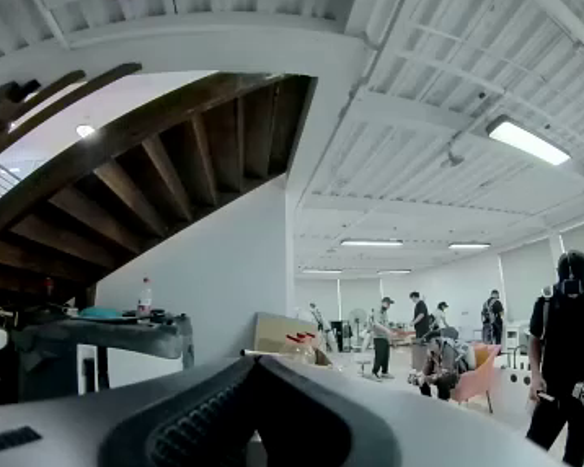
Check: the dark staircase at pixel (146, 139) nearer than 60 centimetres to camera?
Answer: No
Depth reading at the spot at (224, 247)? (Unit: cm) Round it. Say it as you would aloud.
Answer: Two hundred eighteen centimetres
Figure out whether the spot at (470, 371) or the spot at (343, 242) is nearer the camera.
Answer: The spot at (470, 371)
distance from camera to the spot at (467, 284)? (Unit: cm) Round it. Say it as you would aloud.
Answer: Four hundred thirty-three centimetres
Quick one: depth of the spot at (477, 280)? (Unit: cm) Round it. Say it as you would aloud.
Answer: Four hundred eighteen centimetres
